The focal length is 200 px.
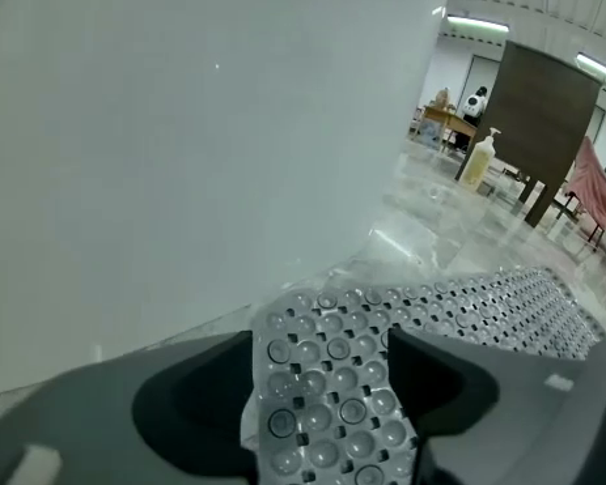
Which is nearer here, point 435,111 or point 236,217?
point 236,217

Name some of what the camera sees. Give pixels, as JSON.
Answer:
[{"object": "mat", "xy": [333, 430]}]

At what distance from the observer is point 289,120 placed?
0.357 feet

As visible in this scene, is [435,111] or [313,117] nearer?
[313,117]

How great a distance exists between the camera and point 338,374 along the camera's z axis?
150mm

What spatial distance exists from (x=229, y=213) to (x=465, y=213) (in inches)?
25.69

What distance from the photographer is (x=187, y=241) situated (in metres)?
0.118

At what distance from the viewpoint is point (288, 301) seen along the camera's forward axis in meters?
0.205

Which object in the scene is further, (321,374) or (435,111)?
(435,111)

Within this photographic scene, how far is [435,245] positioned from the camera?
1.082 feet

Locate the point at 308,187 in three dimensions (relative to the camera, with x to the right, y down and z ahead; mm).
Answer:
(4, -43, 152)

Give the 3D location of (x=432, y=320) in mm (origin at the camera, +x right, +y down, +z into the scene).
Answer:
(151, 95, 196)

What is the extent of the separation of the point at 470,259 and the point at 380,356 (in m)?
0.303

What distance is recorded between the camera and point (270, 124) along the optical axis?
104 mm

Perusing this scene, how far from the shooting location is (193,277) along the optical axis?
0.136 m

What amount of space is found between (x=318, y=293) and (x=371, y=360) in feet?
0.292

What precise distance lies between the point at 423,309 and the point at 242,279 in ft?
0.683

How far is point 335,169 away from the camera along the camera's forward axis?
0.157m
